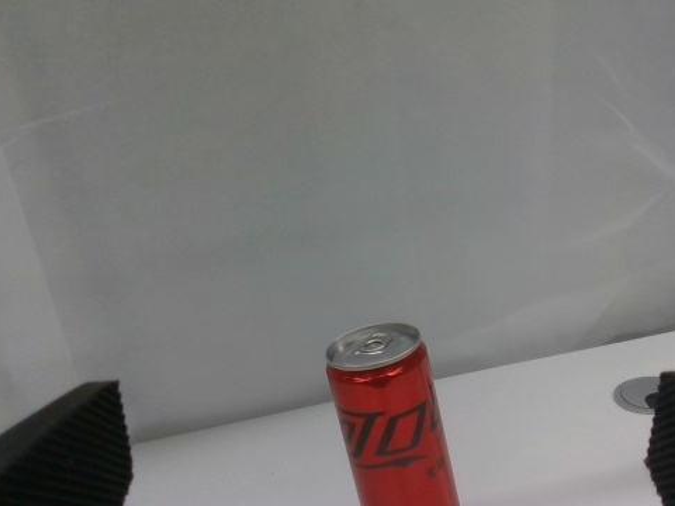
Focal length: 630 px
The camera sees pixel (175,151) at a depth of 55.1 cm.
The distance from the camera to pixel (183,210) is 56.5 cm.
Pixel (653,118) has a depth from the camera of 56.9 cm.
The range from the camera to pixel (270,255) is 57.9 cm.
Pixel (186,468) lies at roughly 55.2 cm from the camera.
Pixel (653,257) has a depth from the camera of 60.7 cm.
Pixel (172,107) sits 54.2 cm from the camera.
